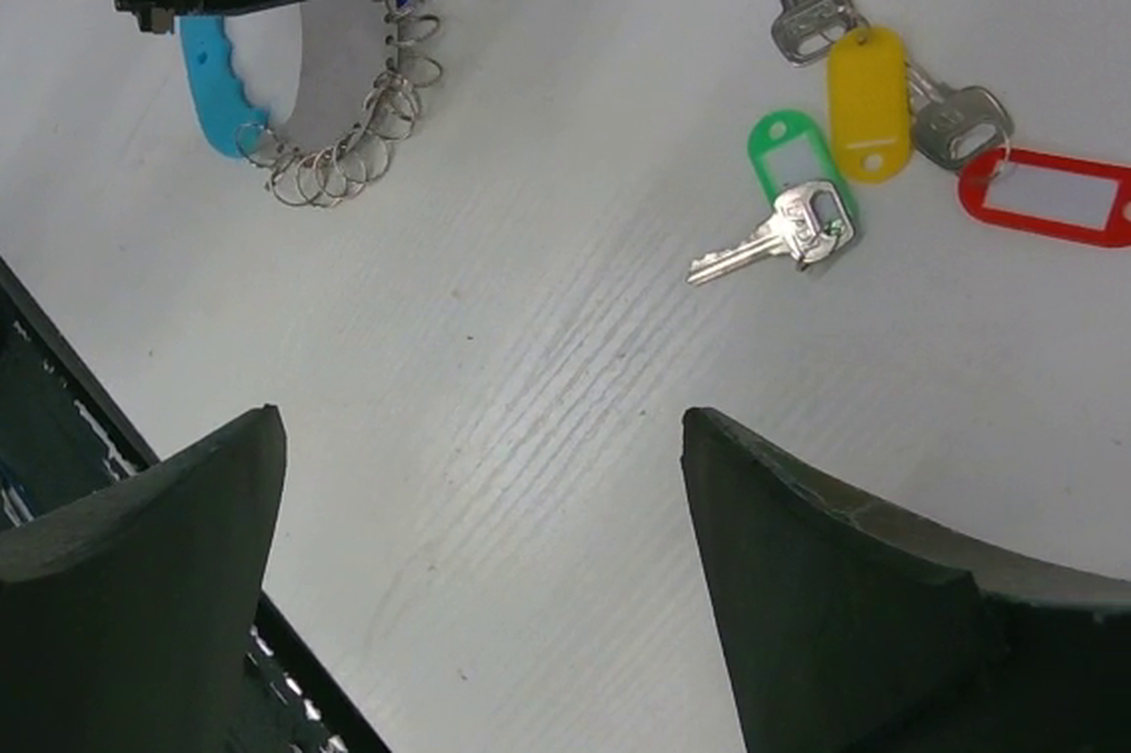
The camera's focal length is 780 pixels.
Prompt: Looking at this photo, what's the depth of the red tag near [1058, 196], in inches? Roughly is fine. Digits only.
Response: 8

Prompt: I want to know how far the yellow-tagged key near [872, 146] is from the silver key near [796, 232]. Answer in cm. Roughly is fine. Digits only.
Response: 3

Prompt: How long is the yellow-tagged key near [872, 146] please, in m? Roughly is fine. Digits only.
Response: 0.05

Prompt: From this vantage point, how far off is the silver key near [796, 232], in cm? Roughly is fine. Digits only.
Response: 24

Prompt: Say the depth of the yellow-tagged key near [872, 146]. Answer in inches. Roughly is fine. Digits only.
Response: 9

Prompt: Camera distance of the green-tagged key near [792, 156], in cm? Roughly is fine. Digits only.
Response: 25

